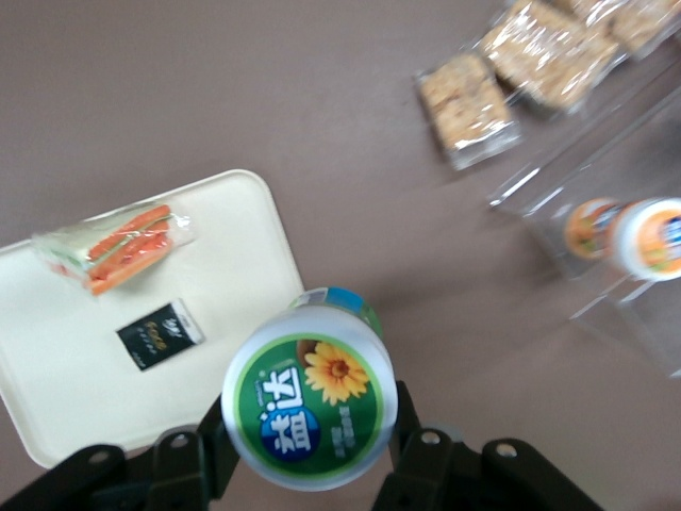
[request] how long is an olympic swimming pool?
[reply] An Olympic swimming pool is 50 metres long.
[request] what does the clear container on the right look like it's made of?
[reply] It looks like clear plastic.
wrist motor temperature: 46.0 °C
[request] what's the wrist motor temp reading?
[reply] 46.0 °C
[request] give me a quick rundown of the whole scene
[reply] A white bottle with a green flower label on its lid sits at the black gripper fingers, over a plain brownish-grey table. A pale tray on the left holds a wrapped sandwich-like item and a small black packet. On the right are some clear-wrapped biscuit-like snacks and a clear container with an orange and white bottle in it.
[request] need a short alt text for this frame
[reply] A robot gripper's view of a gum-style bottle with a flower on its lid, above a table with packaged snacks and a pale tray.
[request] Please compute the straight-line distance between the tray at (52, 379) and the spot at pixel (571, 38). Reply in plain English.
[reply] My estimate is 66.4 cm.
